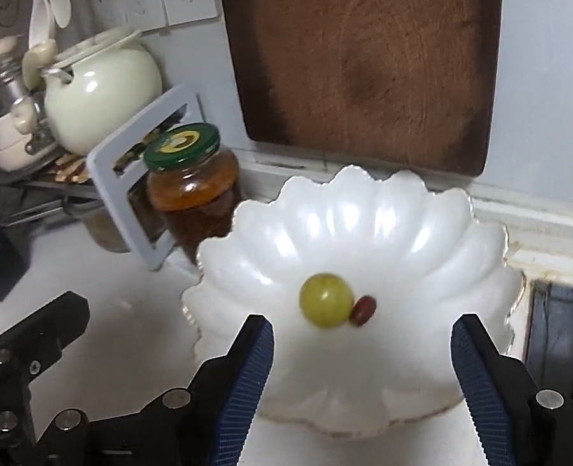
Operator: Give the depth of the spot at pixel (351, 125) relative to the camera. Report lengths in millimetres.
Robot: 368
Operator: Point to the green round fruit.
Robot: (325, 300)
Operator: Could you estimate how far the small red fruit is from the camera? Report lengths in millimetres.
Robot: 335
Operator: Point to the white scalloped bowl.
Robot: (420, 224)
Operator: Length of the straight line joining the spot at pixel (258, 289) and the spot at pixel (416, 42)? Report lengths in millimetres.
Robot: 272
